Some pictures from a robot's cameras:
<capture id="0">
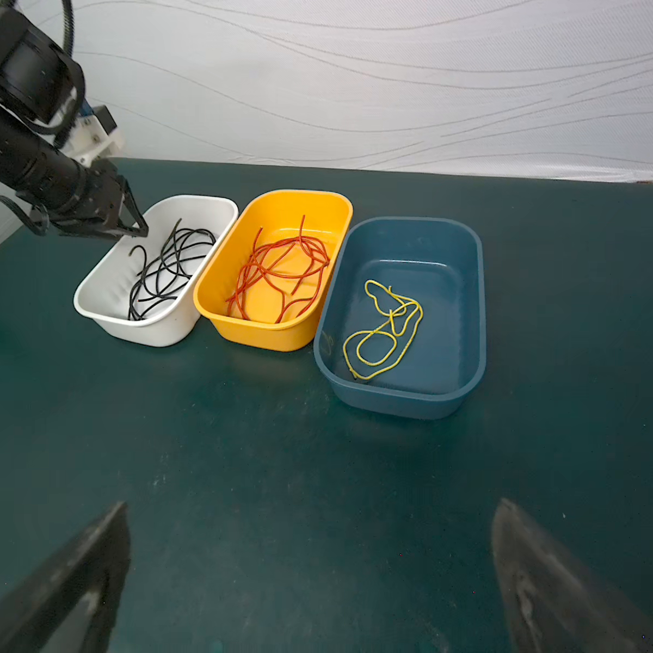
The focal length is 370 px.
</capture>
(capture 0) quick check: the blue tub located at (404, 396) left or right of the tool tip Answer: Right
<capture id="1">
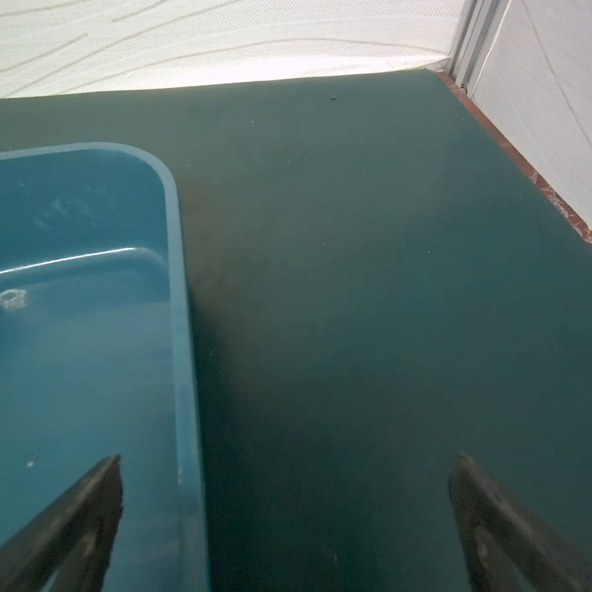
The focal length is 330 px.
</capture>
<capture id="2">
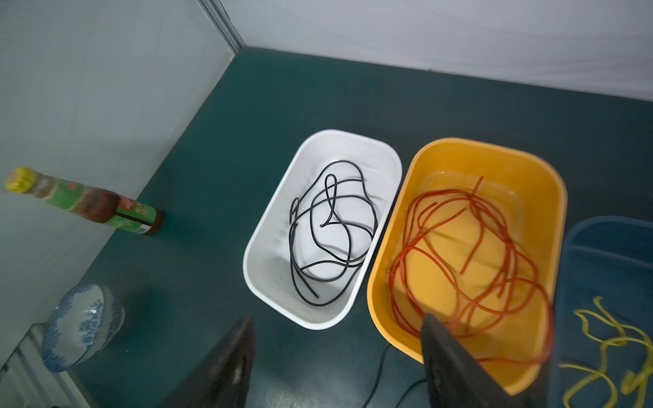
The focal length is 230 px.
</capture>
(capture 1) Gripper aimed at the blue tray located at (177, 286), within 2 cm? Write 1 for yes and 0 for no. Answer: 0
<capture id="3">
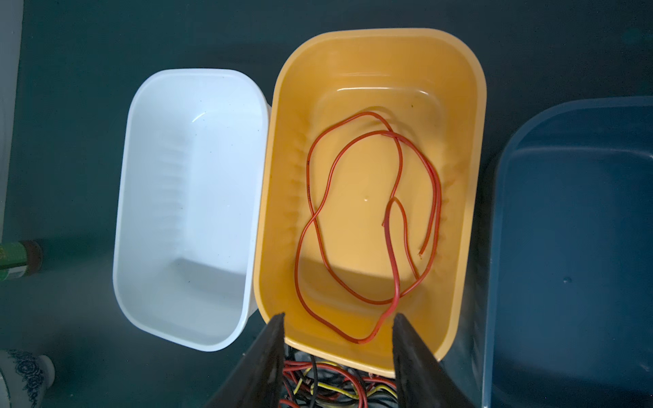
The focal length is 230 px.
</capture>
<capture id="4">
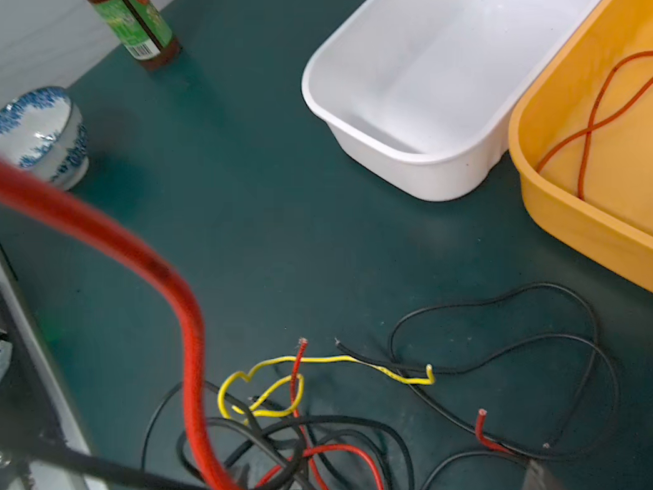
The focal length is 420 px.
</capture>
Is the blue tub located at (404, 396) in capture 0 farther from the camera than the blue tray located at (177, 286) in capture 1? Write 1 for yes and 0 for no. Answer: 1
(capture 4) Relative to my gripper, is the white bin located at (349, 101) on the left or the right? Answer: Left
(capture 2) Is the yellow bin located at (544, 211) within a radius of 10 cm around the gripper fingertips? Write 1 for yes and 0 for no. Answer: 0
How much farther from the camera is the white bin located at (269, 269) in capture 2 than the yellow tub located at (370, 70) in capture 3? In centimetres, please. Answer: 12.7 cm
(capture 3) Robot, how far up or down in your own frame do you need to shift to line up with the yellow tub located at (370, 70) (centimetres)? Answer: Up 9.0 cm
